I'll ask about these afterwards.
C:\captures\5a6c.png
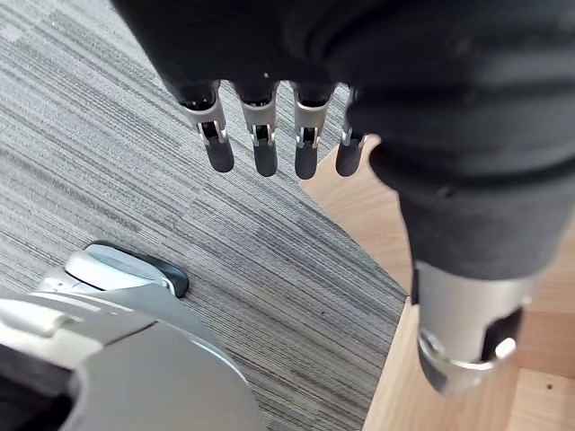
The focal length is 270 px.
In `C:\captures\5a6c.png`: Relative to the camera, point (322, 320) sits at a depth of 65.0 cm.
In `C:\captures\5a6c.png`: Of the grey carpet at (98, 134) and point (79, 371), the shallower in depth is point (79, 371).
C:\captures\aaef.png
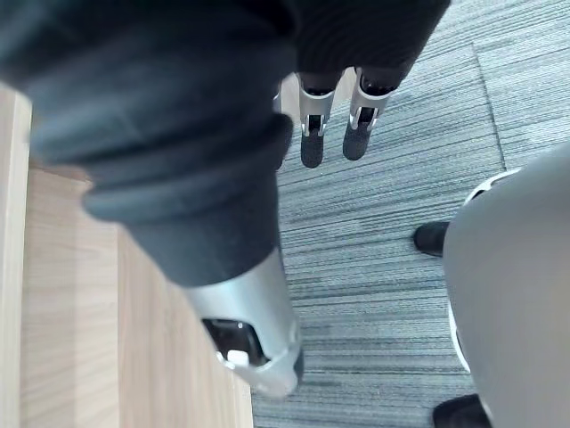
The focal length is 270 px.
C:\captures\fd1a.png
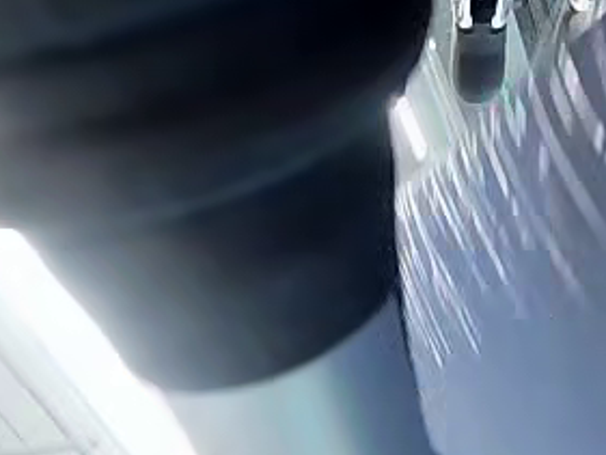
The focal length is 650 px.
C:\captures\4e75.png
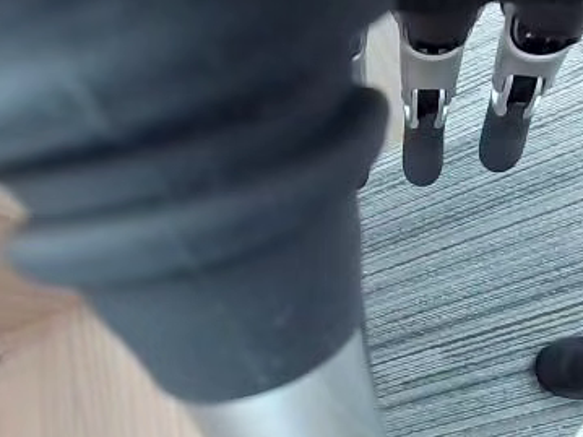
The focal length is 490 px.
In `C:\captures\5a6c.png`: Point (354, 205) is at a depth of 55.7 cm.
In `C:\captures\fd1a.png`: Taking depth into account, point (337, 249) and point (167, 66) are 2.3 cm apart.
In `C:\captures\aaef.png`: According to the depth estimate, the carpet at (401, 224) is 56.3 cm from the camera.
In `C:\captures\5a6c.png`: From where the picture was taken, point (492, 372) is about 70.9 cm away.
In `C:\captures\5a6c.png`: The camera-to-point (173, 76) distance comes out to 6.7 cm.
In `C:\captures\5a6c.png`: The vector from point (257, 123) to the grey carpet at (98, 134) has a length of 59.0 cm.
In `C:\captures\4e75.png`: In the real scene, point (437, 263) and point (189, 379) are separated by 57.7 cm, point to point.
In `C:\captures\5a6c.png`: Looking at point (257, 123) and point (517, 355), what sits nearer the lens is point (257, 123).
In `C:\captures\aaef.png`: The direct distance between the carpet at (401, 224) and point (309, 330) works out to 30.6 cm.
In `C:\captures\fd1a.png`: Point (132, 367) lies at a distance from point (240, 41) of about 3.6 cm.
